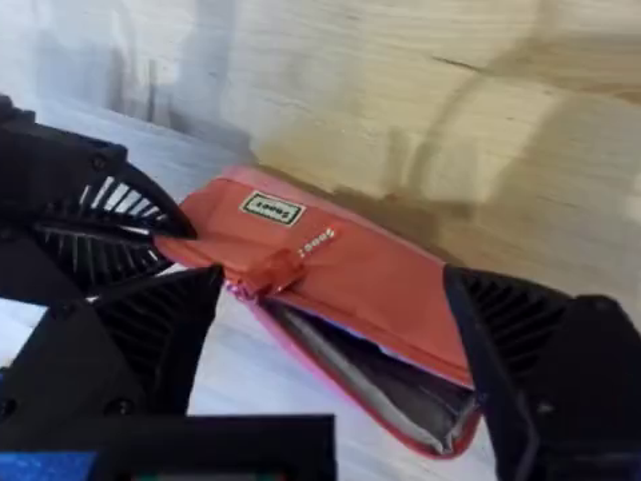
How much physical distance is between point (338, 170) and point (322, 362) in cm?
12.5

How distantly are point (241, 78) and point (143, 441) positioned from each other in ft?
0.929

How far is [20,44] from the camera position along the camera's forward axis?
1.313 ft

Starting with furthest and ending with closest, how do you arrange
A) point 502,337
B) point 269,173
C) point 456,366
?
point 269,173 > point 456,366 > point 502,337

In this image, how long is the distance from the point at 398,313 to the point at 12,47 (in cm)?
38.8

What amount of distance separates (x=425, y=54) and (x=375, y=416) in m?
0.211

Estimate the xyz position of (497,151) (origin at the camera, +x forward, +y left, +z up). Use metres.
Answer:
(0.287, -0.105, 0.053)

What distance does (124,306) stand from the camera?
147mm

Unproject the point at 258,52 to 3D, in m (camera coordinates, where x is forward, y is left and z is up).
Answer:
(0.327, 0.042, 0.126)

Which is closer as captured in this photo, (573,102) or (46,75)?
(573,102)

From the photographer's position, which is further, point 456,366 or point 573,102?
point 573,102

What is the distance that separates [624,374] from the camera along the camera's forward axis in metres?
0.112

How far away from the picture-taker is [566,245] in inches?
11.21

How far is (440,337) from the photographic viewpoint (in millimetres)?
232

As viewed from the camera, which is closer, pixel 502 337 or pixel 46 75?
pixel 502 337

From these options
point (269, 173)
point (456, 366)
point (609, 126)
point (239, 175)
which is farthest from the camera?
point (269, 173)

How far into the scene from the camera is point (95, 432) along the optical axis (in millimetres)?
100

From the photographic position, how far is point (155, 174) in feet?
1.250

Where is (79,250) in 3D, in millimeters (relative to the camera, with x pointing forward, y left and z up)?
(260, 127, -5)

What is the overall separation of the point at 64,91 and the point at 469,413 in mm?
381

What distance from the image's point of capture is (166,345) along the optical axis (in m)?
0.134

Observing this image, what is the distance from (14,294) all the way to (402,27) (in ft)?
0.850

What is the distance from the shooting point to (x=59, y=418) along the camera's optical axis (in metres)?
0.106
